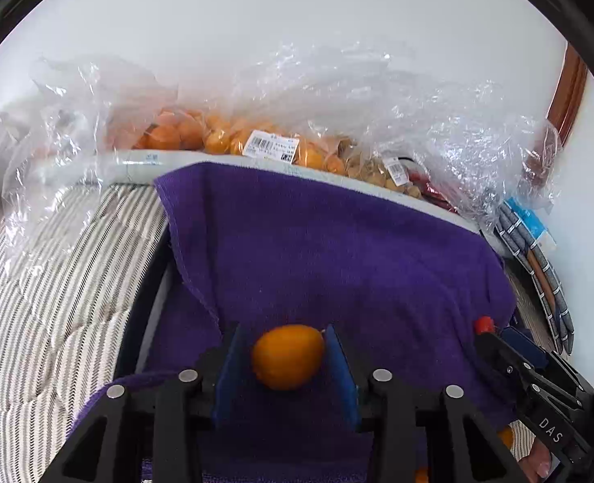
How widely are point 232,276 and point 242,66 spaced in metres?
0.271

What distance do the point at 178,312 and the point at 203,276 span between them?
2.7cm

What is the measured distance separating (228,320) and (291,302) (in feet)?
0.142

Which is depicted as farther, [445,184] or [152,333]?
[445,184]

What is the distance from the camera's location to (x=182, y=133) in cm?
25.2

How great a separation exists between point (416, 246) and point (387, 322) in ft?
0.330

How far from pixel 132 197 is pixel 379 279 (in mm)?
232

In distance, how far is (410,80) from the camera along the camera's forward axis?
281 millimetres

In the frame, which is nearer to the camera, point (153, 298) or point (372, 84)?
point (153, 298)

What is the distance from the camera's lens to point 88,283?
0.128 m

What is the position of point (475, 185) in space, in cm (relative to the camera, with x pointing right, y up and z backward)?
(24.4, 8.3, -27.3)

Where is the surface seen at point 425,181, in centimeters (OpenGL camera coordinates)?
(17.8, 8.6, -30.8)

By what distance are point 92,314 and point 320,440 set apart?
6.22 inches

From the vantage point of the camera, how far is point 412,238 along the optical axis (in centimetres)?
23.4

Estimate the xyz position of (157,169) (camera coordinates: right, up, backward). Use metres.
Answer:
(-0.124, 0.067, -0.194)

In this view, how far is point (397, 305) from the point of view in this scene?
0.178m

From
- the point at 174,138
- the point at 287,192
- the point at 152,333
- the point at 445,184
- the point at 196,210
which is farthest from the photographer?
the point at 445,184

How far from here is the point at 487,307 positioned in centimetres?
20.4

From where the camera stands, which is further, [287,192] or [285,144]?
[285,144]

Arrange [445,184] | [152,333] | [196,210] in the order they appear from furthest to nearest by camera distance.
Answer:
[445,184] → [196,210] → [152,333]

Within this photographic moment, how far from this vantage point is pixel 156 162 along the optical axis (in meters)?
0.191

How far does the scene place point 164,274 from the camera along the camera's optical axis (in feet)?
0.428

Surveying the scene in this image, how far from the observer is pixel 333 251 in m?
0.199
